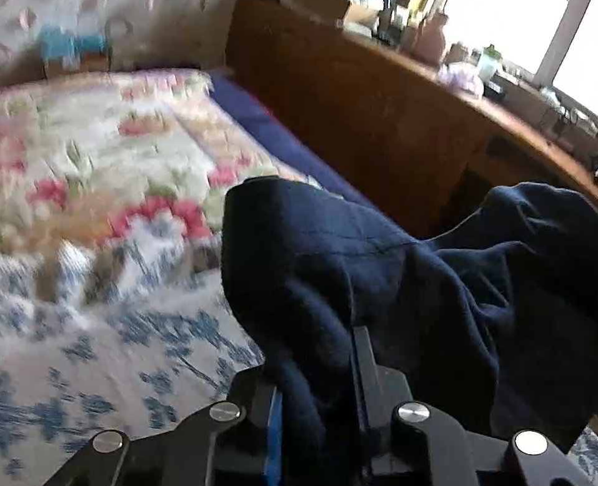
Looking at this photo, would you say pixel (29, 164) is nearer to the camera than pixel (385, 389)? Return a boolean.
False
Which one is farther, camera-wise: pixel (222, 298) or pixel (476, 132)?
Pixel (476, 132).
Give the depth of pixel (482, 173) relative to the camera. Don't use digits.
One hundred sixteen centimetres.
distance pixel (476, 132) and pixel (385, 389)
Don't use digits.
One hundred twenty-five centimetres.
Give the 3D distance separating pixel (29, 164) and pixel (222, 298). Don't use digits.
Sixty-nine centimetres.
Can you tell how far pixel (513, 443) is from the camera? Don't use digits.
Six centimetres.
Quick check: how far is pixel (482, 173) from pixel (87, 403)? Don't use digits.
One hundred twenty-six centimetres.
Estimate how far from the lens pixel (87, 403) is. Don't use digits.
Eighteen centimetres.
